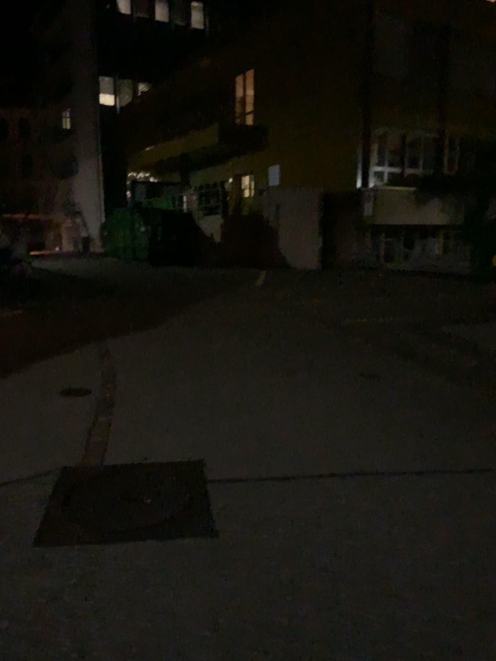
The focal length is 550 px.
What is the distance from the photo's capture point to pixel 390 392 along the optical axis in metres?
4.74

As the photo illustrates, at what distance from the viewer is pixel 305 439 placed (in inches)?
152

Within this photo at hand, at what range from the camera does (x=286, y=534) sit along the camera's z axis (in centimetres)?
265

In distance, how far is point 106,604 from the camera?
2.13 metres

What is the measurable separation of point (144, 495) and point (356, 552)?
1.15m

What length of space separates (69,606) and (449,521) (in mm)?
1846

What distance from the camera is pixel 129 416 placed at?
13.6ft

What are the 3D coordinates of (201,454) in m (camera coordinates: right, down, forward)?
(-0.29, 0.84, 3.56)

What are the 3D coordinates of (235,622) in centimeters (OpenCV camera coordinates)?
(-4, 110, 204)

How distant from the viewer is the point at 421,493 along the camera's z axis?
10.2 ft

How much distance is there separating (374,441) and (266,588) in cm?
180

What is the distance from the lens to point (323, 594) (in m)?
2.23

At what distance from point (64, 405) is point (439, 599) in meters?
3.05

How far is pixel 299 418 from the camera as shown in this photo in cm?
420

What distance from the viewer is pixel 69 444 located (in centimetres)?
366

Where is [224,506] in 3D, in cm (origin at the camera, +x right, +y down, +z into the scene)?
(-12, 96, 290)
